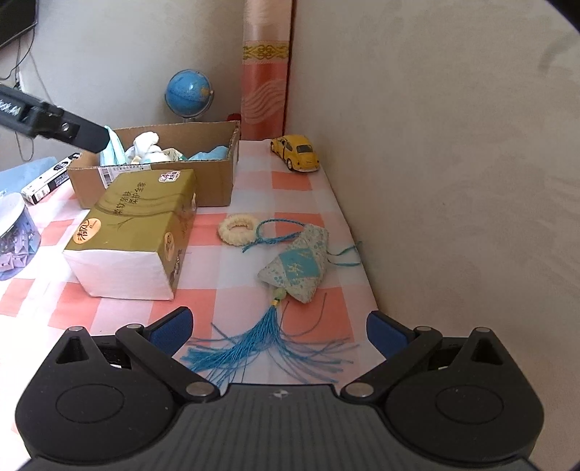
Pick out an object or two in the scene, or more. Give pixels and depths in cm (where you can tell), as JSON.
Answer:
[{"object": "yellow toy car", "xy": [297, 152], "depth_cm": 39.5}, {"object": "clear jar", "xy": [15, 239]}, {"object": "patterned sachet", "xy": [299, 268], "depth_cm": 22.7}, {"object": "gold tissue pack", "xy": [138, 225], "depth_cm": 19.6}, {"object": "cream fuzzy ring", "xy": [237, 226]}, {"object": "blue tassel", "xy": [261, 348], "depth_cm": 19.1}]

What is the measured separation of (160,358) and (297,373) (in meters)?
0.133

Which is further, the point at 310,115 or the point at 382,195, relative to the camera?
the point at 310,115

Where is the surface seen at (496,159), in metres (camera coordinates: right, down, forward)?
(0.110, -0.046, 0.100)

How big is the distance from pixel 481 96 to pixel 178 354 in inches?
10.27

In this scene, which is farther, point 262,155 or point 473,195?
point 262,155

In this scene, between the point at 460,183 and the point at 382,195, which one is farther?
the point at 382,195

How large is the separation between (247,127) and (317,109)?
0.465 m

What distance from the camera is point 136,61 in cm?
90.6

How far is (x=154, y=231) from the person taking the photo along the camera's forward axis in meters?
0.193

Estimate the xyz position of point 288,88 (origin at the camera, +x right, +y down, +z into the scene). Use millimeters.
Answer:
(20, -525, 773)

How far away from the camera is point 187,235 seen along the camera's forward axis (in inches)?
10.19

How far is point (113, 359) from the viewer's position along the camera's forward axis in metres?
0.072

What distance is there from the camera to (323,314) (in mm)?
217

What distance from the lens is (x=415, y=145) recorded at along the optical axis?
0.570 feet

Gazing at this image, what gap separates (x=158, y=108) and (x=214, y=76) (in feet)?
1.038

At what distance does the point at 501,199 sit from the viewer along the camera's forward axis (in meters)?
0.100

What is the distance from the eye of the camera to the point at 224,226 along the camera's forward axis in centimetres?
27.4
